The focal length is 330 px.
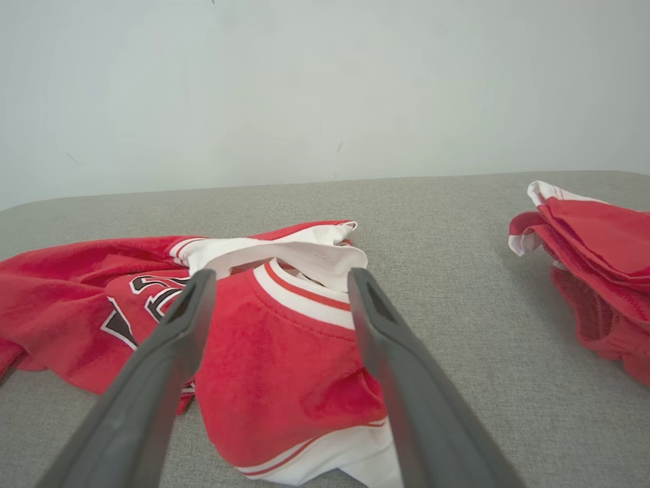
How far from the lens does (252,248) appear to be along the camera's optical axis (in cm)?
18.8

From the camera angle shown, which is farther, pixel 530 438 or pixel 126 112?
pixel 126 112

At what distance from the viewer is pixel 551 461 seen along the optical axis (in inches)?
6.76

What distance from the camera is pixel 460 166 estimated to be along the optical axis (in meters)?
0.589

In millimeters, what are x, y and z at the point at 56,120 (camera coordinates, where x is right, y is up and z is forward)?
(-531, 246, 593)

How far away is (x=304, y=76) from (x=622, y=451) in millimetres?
543

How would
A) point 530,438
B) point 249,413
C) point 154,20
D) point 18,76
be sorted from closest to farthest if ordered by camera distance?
point 249,413, point 530,438, point 154,20, point 18,76

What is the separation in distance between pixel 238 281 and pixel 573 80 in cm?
58.2

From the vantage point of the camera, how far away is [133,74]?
0.538m

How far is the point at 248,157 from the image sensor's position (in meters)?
0.608

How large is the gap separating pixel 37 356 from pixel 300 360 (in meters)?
0.201

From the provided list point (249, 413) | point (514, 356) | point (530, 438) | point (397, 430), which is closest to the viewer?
point (397, 430)

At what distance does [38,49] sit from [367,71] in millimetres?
580

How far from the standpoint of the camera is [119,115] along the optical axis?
0.579 metres

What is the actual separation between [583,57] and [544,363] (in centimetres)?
49.1

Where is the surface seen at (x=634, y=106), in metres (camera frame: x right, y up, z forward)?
(0.459, 0.204, 0.513)

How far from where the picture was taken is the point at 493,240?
1.006 ft

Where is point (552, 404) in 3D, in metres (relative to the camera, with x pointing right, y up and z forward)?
(0.126, -0.089, 0.192)

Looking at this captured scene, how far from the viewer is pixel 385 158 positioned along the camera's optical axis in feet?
1.942

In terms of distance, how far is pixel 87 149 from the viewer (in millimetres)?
623

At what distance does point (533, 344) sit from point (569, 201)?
99 millimetres

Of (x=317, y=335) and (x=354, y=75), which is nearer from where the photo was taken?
(x=317, y=335)

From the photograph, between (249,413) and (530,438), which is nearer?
(249,413)
